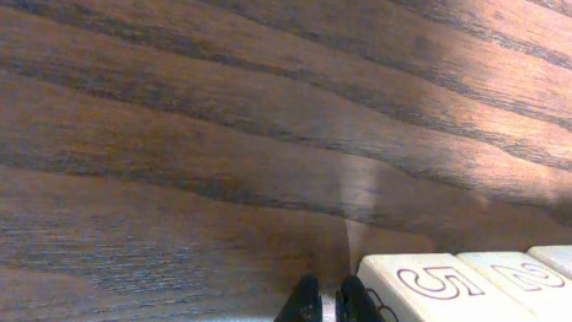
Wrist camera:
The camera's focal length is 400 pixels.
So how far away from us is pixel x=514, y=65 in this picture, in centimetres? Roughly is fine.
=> 10
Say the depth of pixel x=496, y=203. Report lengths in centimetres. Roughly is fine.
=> 11
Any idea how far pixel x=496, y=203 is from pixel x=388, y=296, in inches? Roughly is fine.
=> 2
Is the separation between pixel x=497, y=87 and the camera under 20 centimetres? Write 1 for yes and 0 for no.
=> 1
